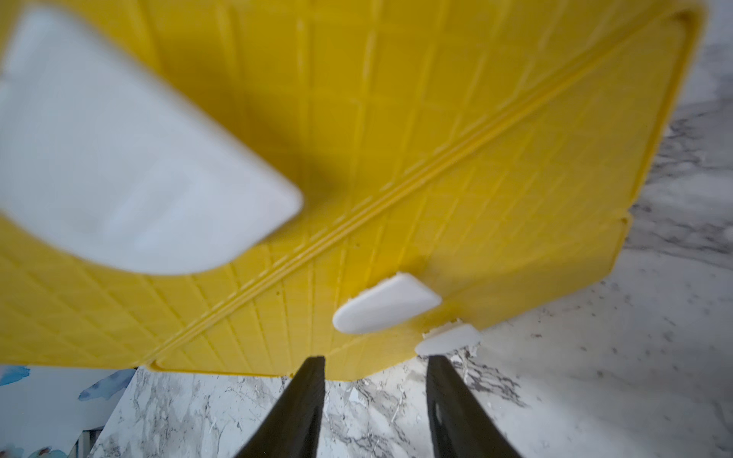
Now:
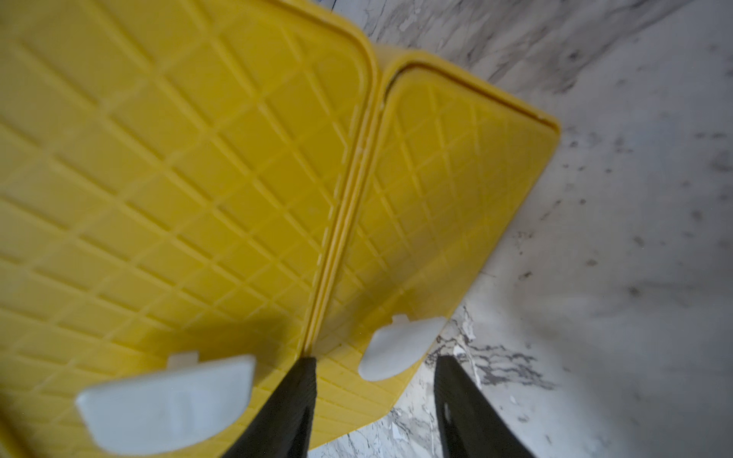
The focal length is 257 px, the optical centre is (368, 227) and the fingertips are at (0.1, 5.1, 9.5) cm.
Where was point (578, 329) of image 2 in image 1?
[557, 380]
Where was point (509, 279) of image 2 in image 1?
[523, 333]
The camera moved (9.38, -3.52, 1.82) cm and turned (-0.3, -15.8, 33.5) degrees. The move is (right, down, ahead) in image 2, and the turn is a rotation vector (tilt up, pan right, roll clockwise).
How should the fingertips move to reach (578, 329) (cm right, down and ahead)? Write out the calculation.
In image 1: (557, 380)
Lens distortion: small
Without the rotation = (557, 380) rotated by (0.3, 15.8, -33.5) degrees = (779, 232)
Disparity in x = 779 − 578 = 201 px
Pixels from centre = 779 − 368 = 411 px
Depth = (focal length × move right − pixels from centre × move ahead) ÷ disparity = (257 × 9.38 − 411 × 1.82) ÷ 201 = (2410.66 − 748.02) ÷ 201 = 1662.64 ÷ 201 = 8.3 cm
Right of the camera ≈ 6.8 cm
Down from the camera ≈ 3.1 cm
Offset = (right, down, depth) − fingertips = (6.8, 3.1, 8.3) − (0.1, 5.1, 9.5) = (6.7, -2.0, -1.2) cm
If I closed now, would that point be between the fingertips? no
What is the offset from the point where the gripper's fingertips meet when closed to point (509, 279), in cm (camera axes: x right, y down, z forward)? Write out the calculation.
In image 1: (523, 333)
Lens distortion: small
Without the rotation = (523, 333) rotated by (0.3, 15.8, -33.5) degrees = (686, 205)
Disparity in x = 686 − 509 = 177 px
Pixels from centre = 686 − 368 = 318 px
Depth = (focal length × move right − pixels from centre × move ahead) ÷ disparity = (257 × 9.38 − 318 × 1.82) ÷ 177 = (2410.66 − 578.76) ÷ 177 = 1831.9 ÷ 177 = 10.3 cm
Right of the camera = (x − centre x) × depth ÷ focal length = (509 − 368) × 10.3 ÷ 257 = 5.7 cm
Down from the camera = (y − centre y) × depth ÷ focal length = (279 − 227) × 10.3 ÷ 257 = 2.1 cm
Offset = (right, down, depth) − fingertips = (5.7, 2.1, 10.3) − (0.1, 5.1, 9.5) = (5.6, -3.0, 0.8) cm
If I closed now, would that point be between the fingertips? no
